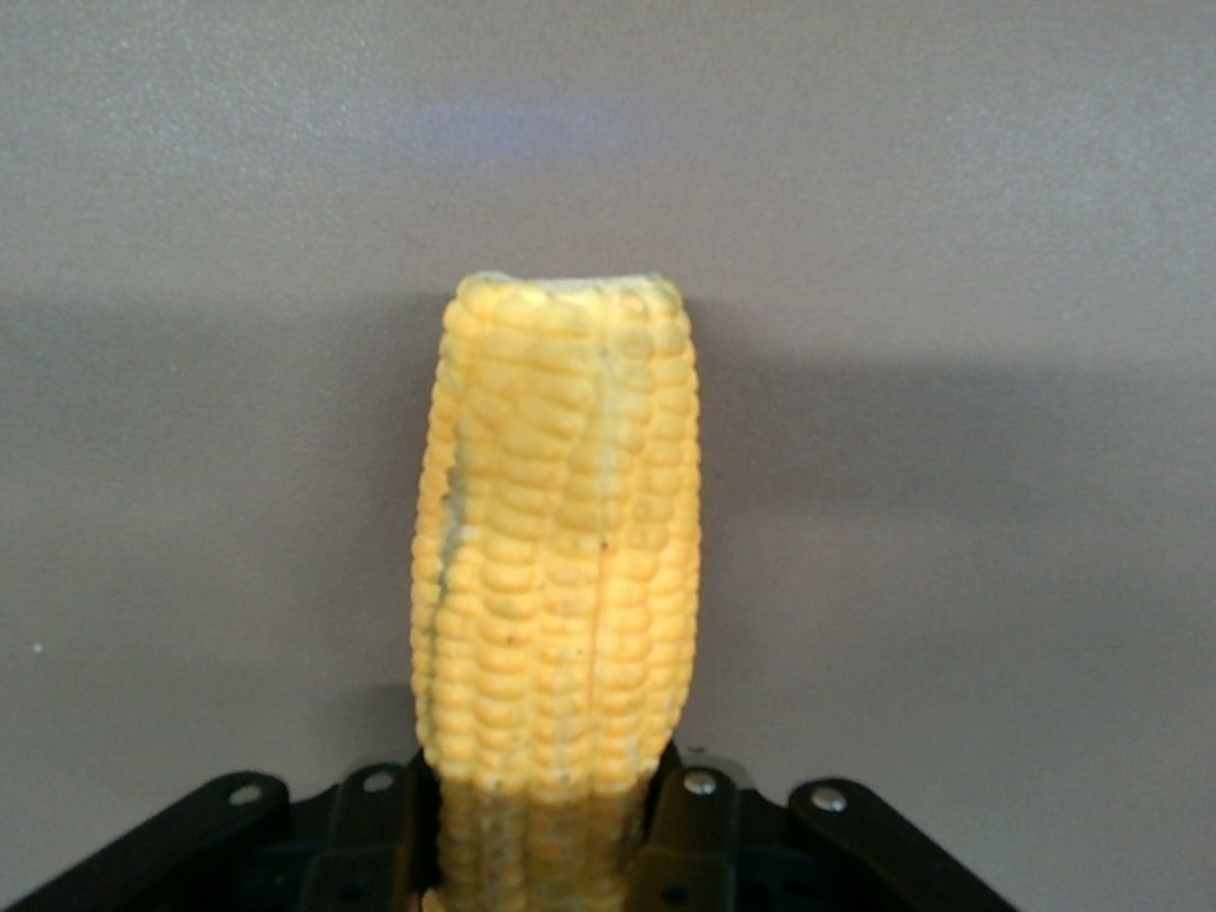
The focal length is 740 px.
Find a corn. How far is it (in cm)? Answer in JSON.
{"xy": [559, 508], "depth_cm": 10.9}
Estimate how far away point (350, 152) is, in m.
0.13
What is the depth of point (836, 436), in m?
0.14
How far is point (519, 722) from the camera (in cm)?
11.4
